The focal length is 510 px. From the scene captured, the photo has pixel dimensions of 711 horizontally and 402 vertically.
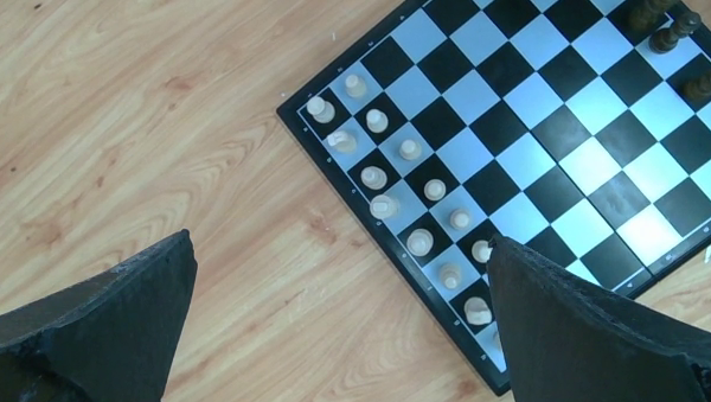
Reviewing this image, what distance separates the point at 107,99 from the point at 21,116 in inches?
3.60

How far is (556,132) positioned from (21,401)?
0.375 meters

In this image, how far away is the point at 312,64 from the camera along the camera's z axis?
429 millimetres

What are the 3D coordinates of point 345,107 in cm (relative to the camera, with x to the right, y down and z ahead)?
(-0.8, -7.5, 40.7)

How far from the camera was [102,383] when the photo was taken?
0.301 ft

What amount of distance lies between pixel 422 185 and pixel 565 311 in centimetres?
29.9

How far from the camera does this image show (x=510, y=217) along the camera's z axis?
385 mm

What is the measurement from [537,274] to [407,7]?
0.333 meters

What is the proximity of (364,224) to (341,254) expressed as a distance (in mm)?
35

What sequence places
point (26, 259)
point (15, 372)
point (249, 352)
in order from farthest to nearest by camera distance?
point (26, 259), point (249, 352), point (15, 372)

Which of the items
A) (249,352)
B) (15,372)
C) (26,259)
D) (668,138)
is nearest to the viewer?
(15,372)

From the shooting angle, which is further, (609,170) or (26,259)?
(26,259)

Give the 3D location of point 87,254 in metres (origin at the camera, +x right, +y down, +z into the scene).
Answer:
(-0.244, 0.048, 0.460)

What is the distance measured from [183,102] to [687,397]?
1.454 ft

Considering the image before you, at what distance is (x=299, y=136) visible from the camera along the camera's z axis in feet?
1.363

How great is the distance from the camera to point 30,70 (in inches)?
18.63

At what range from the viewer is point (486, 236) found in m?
0.387

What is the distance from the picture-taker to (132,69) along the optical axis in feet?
1.495

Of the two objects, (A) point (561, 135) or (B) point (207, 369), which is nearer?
(A) point (561, 135)

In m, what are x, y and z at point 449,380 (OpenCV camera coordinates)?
(0.073, 0.140, 0.407)

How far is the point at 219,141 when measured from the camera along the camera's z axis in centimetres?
44.1

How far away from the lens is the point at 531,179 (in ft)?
1.256

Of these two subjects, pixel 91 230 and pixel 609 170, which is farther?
pixel 91 230
